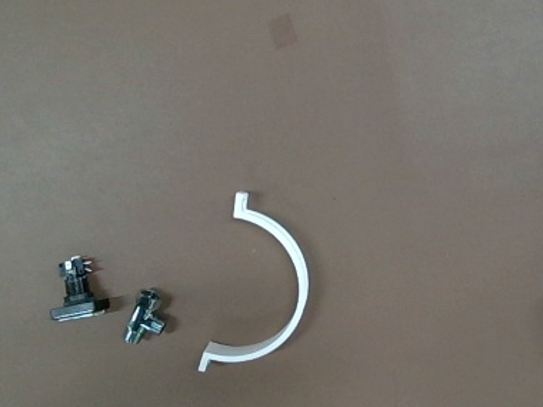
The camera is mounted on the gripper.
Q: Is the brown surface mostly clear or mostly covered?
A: The brown surface is mostly clear.
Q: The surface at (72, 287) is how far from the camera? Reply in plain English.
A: The distance between the camera and the surface at (72, 287) comes out to 60.5 centimetres.
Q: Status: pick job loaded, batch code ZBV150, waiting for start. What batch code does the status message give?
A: ZBV150
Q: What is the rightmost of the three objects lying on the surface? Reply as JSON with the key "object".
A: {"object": "white curved strip, roughly a half circle, with a short tab at each end"}
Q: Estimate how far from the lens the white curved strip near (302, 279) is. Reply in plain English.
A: Along the camera's viewing axis, the white curved strip near (302, 279) is 56.7 centimetres out.
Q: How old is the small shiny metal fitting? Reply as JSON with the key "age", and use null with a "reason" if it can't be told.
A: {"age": null, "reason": "The photo can't show how old the fitting is."}
